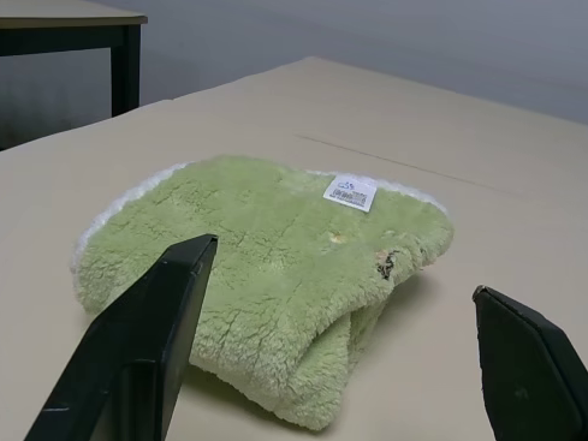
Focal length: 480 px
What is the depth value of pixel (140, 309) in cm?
approximately 8.6 centimetres
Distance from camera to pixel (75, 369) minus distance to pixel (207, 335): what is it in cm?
approximately -8.5 centimetres
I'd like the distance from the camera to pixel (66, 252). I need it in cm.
approximately 24.9 centimetres
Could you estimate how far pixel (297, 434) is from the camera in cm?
approximately 16.0 centimetres
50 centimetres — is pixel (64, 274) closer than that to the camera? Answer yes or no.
yes
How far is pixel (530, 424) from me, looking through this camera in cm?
approximately 9.0 centimetres
